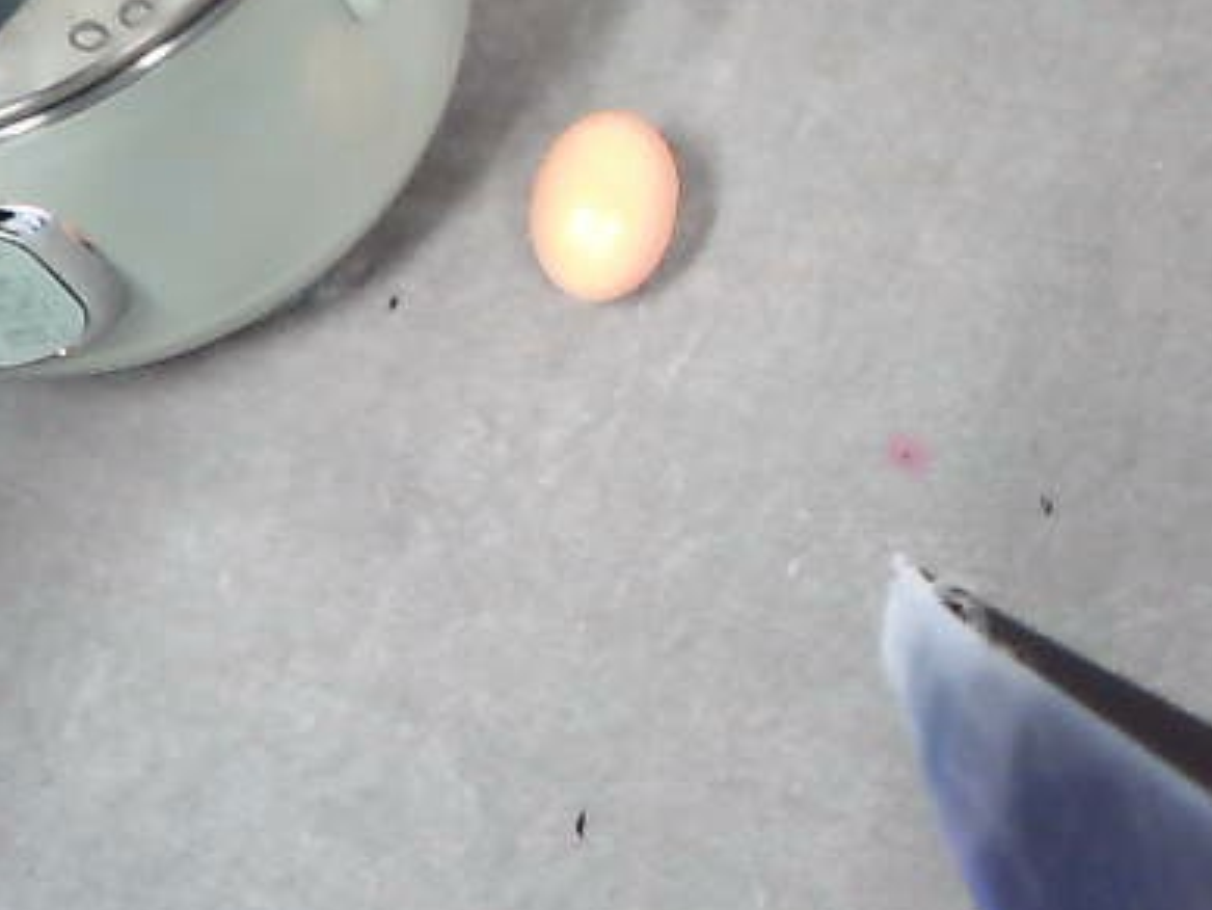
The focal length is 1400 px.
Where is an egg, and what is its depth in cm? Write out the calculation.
Location: (606, 185)
Opposite edges: (604, 113), (604, 300)
Apparent span = 300 − 113 = 187 px
Real span ≈ 5.5 cm
Depth = focal length × real span / apparent span = 1400 × 5.5 / 187 = 41.2 cm
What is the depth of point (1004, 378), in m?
0.387
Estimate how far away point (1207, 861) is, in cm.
9.0
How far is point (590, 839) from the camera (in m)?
0.357
